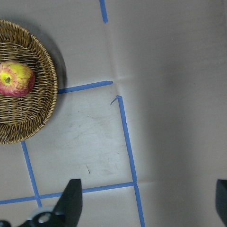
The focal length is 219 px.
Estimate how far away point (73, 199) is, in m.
0.125
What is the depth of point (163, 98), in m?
0.472
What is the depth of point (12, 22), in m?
0.460
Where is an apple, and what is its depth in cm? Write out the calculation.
Position in the image: (14, 79)
Edge pixels: (8, 95), (18, 62)
Size in the image = sqrt((18 - 8)^2 + (95 - 62)^2) = 34 px
True size: about 6.6 cm
Distance from the camera = focal length * true size / size in the image = 219 * 6.6 / 34 = 42.5 cm
